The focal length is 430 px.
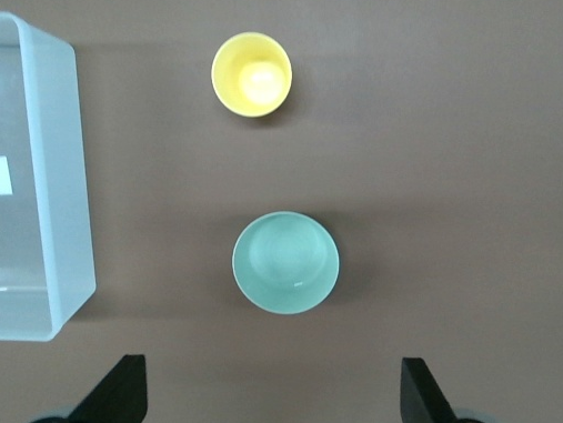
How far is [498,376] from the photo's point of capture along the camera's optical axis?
0.543 meters

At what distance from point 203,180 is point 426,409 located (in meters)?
0.431

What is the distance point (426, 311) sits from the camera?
0.531 meters

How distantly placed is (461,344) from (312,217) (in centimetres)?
25.1

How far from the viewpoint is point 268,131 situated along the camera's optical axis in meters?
0.498

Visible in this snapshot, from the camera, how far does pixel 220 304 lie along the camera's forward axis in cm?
54.9

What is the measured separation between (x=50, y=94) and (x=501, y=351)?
1.970 feet

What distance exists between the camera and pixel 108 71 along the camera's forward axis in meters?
0.496

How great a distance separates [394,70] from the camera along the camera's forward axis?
47.2cm

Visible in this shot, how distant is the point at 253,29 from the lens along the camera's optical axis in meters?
0.475

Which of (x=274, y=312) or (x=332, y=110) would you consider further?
(x=274, y=312)

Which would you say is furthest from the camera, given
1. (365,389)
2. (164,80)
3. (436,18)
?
(365,389)

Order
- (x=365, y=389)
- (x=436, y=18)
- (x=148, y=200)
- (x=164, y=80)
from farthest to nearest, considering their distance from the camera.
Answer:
(x=365, y=389)
(x=148, y=200)
(x=164, y=80)
(x=436, y=18)

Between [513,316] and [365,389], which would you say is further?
[365,389]

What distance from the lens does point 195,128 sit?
504 millimetres

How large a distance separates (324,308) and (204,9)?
37.7cm

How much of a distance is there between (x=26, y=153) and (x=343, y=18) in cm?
40.3

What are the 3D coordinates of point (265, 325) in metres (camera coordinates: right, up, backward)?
(-0.019, -0.145, -0.551)

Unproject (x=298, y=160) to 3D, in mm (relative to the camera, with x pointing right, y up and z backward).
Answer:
(20, 60, -502)

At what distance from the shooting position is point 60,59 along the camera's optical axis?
18.28 inches

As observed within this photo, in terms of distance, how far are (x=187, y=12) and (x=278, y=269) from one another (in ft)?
1.030

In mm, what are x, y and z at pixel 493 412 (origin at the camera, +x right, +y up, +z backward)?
(279, -264, -554)

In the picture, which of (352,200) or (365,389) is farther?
(365,389)
